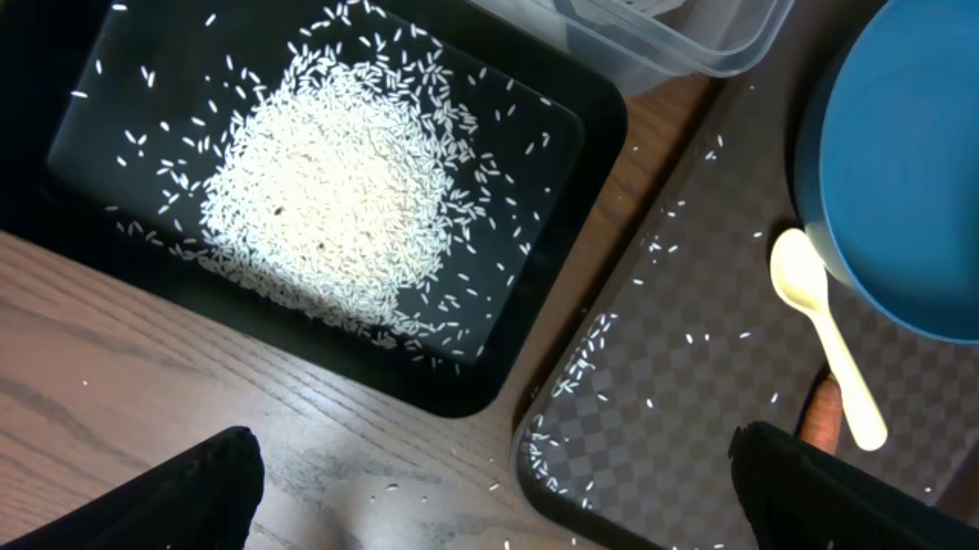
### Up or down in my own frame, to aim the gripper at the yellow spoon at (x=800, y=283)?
down

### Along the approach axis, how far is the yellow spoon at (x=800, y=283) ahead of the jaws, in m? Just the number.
0.191

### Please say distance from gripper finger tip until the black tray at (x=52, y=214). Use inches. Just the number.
10.9

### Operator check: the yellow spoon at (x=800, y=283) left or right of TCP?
right

